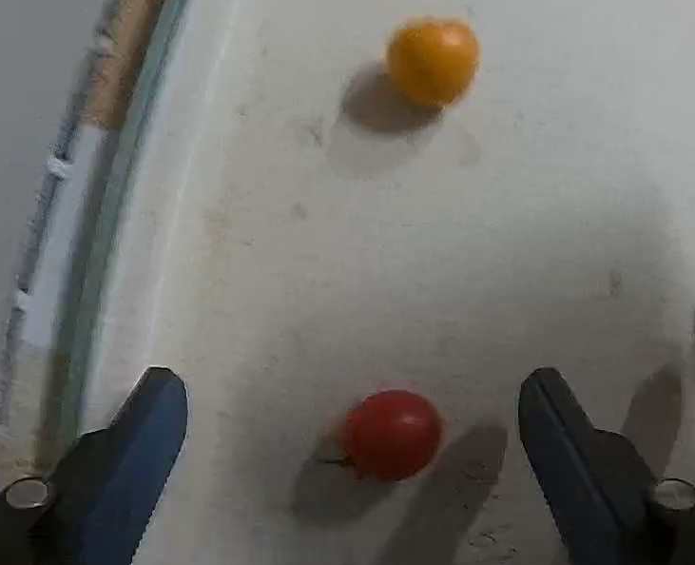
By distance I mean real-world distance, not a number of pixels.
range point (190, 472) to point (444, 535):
63 mm
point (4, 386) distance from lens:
146 mm
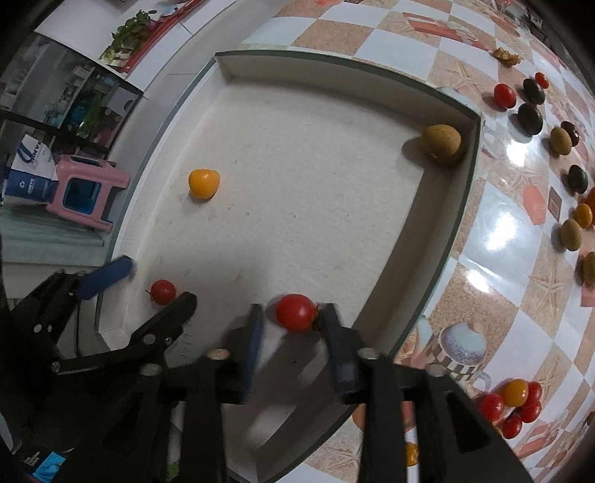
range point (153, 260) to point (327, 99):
191 mm
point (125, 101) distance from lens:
947 mm
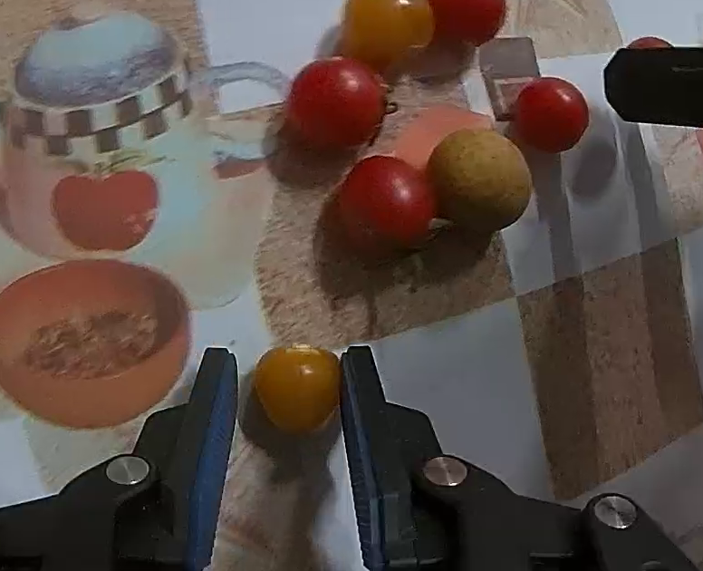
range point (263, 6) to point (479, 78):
63 mm
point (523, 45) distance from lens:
149 mm
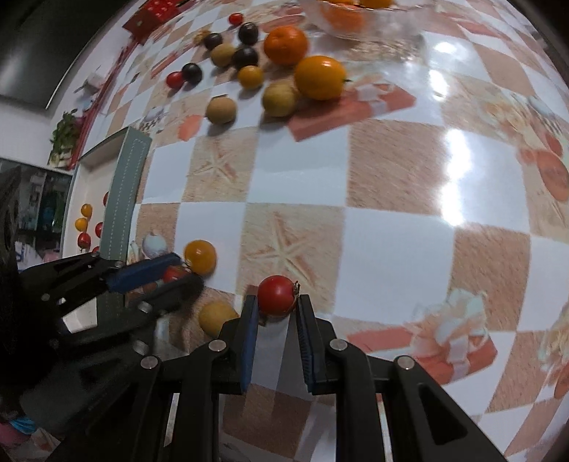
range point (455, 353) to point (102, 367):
188 mm
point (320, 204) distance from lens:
134 mm
